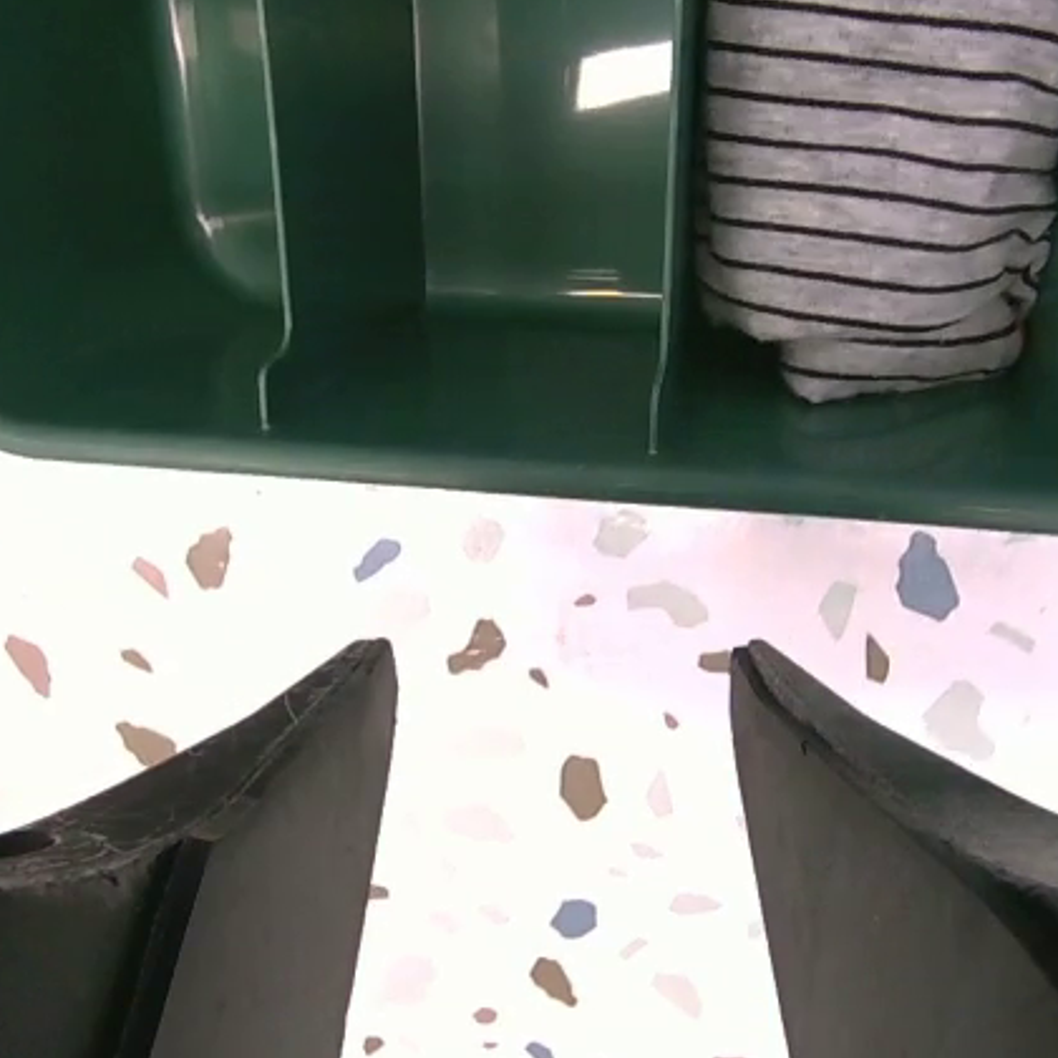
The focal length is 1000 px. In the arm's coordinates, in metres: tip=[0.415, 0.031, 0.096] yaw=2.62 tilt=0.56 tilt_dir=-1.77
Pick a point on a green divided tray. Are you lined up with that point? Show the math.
Green divided tray: pixel (303, 197)
Where the gripper would land: (634, 495)
Offset right in the image ≈ -0.046 m
Offset up in the image ≈ 0.066 m
Image right, in the arm's axes = (cos(yaw), sin(yaw)) = (cos(2.62), sin(2.62)) = (-0.867, 0.498)
Image up, in the arm's axes = (-sin(yaw), cos(yaw)) = (-0.498, -0.867)
Move = offset right · image right + offset up · image up = -0.046 · (-0.867, 0.498) + 0.066 · (-0.498, -0.867) = (0.007, -0.080) m
Goal = tip + move = (0.415, 0.031) + (0.007, -0.080) = (0.422, -0.049) m
Length of the move = √(0.007² + (-0.080)²) = 0.080 m
Lined up (within 0.02 m)? 0.080 ≥ 0.02, so no
